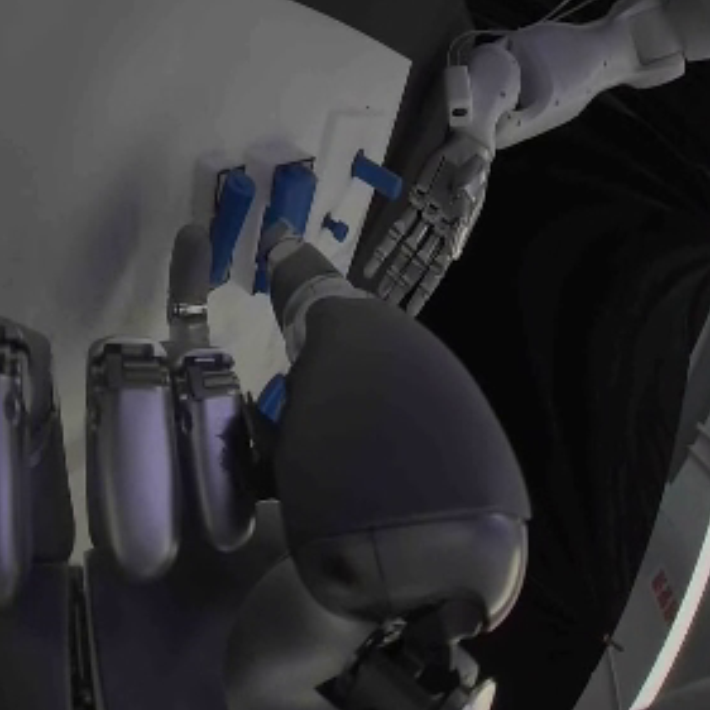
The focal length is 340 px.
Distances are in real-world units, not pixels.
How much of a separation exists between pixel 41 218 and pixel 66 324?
4.0 centimetres

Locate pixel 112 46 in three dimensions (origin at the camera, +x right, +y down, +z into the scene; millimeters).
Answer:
(-72, -79, 69)

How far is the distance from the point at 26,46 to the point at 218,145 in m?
0.09

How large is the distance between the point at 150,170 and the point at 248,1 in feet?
0.25

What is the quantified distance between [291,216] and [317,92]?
0.07m

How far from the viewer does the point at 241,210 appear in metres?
0.14

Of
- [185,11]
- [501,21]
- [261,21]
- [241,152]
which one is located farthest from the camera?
[501,21]

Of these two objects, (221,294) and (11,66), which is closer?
(11,66)

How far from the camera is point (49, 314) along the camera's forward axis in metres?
0.09

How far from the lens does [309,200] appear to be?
0.18 meters

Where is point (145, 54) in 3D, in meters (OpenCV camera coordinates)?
(-0.067, -0.083, 0.081)

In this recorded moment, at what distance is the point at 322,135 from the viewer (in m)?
0.22

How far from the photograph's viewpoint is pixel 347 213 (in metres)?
0.32

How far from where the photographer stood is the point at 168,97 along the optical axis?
9.8 cm

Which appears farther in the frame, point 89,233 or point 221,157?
point 221,157

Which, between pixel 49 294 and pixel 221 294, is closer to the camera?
pixel 49 294

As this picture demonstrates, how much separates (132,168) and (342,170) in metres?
0.19

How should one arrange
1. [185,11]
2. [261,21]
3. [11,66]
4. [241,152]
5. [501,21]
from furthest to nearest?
[501,21]
[241,152]
[261,21]
[185,11]
[11,66]

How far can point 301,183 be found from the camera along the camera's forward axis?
16.7cm

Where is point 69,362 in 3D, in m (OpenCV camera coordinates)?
(-0.118, 0.006, 0.108)

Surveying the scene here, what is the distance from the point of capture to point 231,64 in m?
0.12

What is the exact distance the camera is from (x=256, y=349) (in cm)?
28.3

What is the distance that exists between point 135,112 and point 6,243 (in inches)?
2.32
